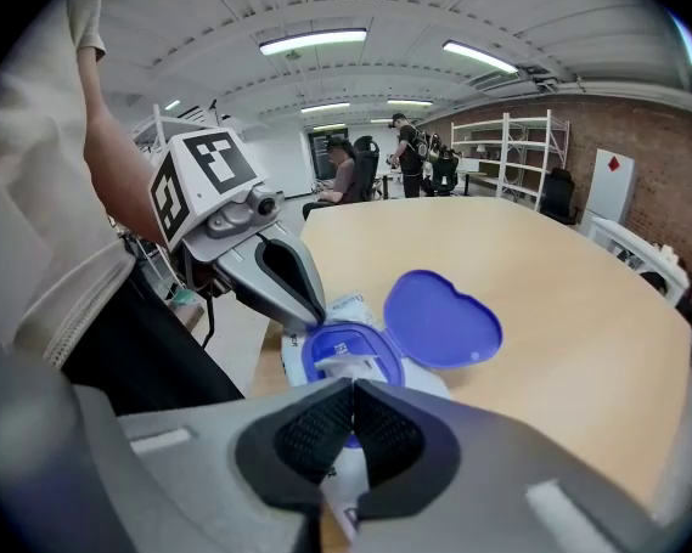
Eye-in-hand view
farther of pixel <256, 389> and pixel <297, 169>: pixel <297, 169>
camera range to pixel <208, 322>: 58 inches
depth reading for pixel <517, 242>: 14 inches
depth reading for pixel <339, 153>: 58 inches
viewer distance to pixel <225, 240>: 5 inches
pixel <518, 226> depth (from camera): 17 inches
